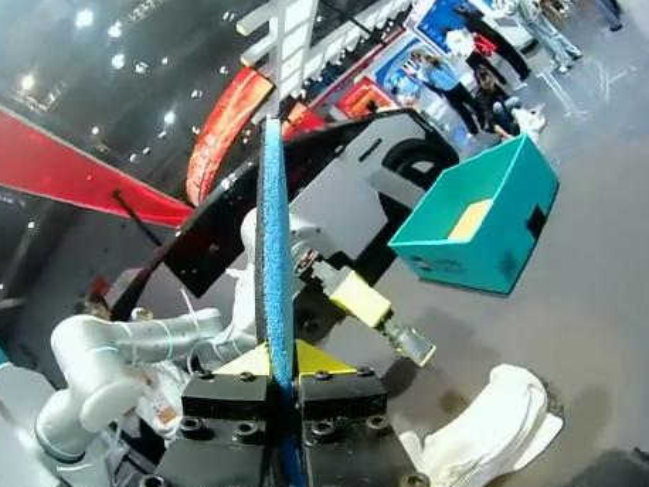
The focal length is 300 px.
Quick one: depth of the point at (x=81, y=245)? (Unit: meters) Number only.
5.56
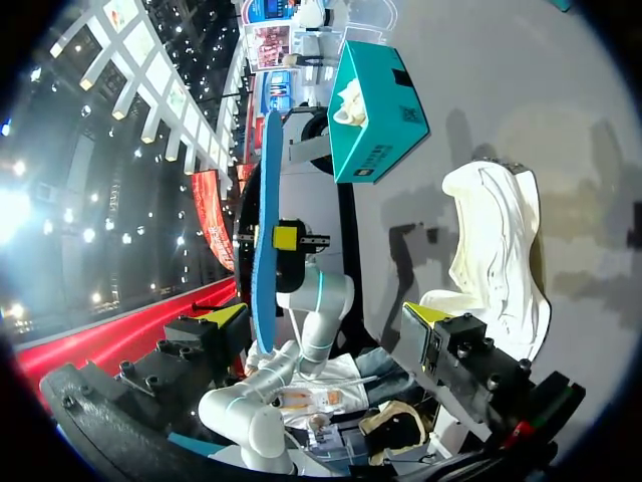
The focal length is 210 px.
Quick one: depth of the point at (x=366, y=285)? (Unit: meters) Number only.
0.91
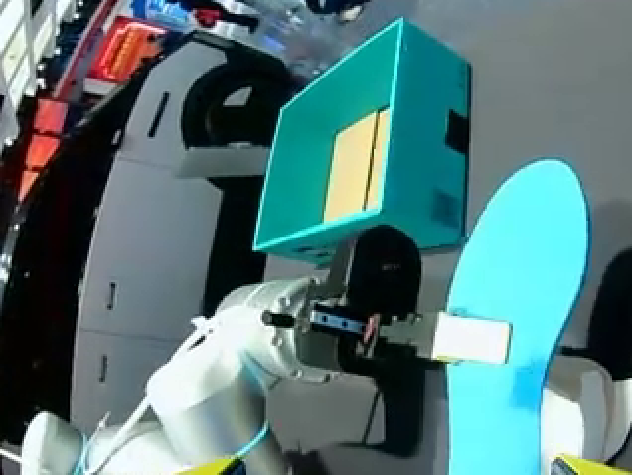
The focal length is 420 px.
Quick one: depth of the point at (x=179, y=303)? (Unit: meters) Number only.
2.56
